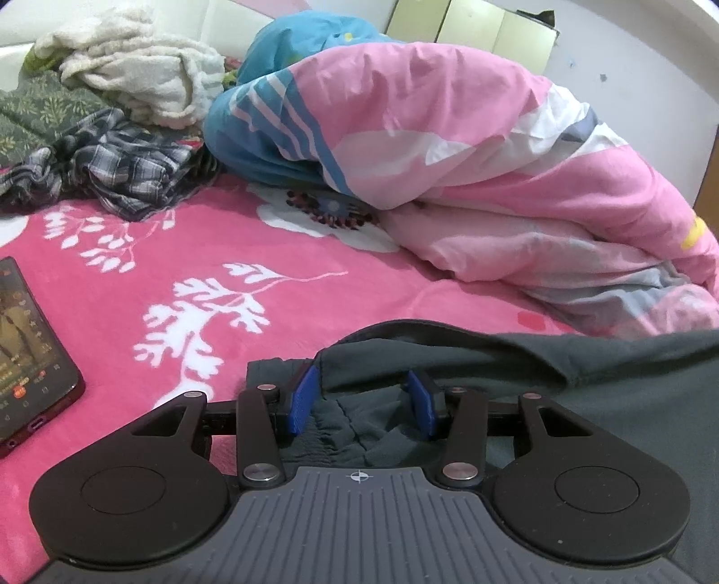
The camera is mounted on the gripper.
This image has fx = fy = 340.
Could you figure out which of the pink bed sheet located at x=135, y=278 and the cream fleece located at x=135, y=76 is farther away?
the cream fleece
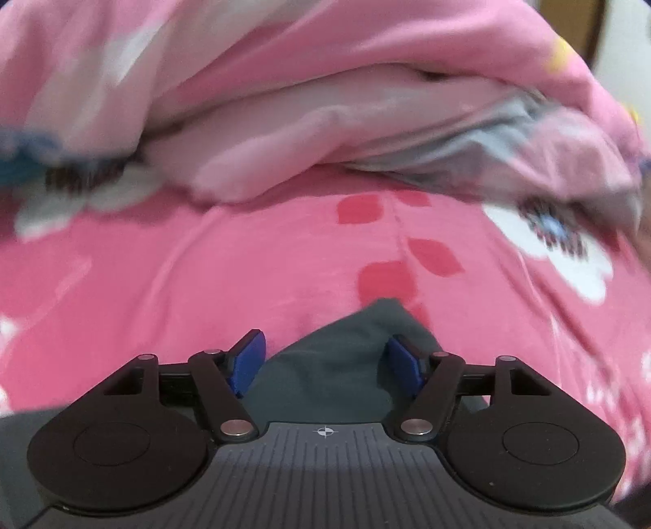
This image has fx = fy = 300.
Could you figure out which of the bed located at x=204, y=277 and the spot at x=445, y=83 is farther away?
the spot at x=445, y=83
